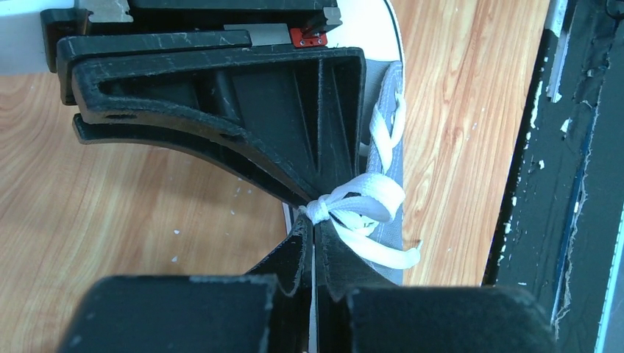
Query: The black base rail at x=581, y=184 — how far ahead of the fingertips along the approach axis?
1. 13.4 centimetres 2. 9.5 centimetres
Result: 2
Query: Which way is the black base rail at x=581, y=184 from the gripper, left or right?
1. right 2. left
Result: 1
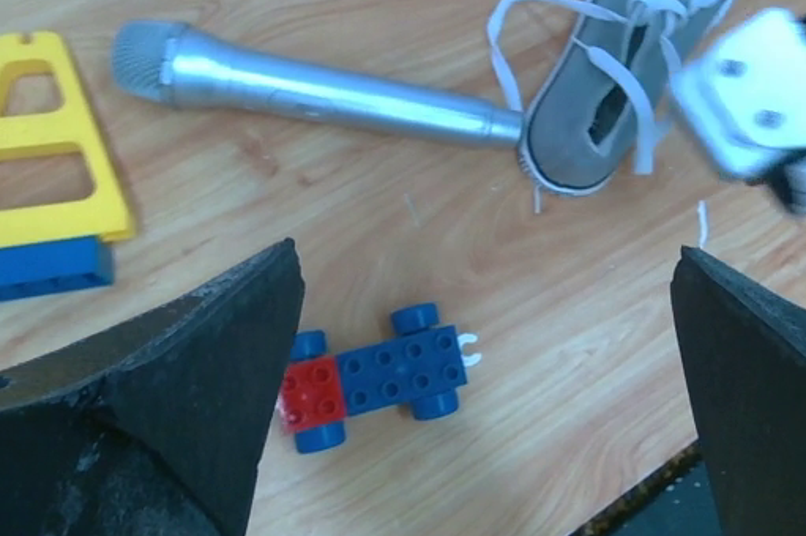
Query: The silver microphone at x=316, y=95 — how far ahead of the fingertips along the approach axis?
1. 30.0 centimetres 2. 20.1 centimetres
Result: 2
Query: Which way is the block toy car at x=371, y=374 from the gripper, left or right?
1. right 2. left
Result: 2
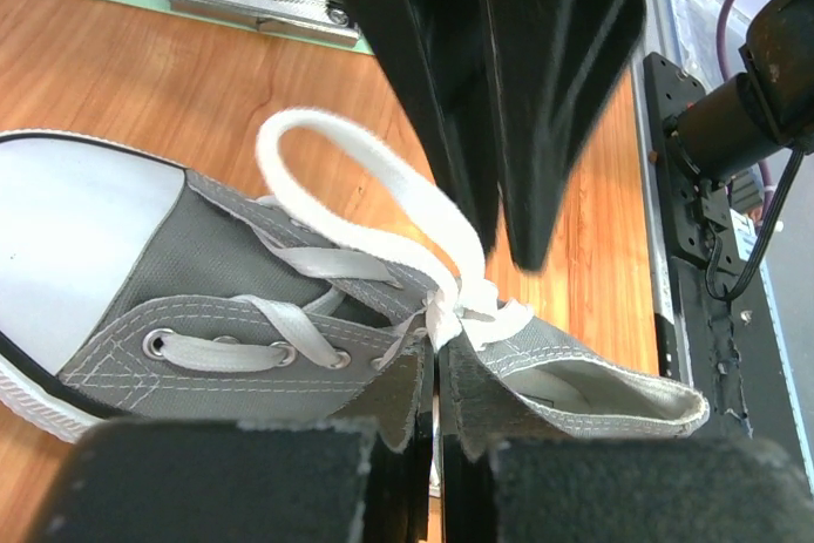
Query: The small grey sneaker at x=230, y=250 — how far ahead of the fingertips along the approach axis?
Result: 1.7 centimetres
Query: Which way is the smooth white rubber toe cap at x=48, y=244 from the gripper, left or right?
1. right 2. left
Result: 2
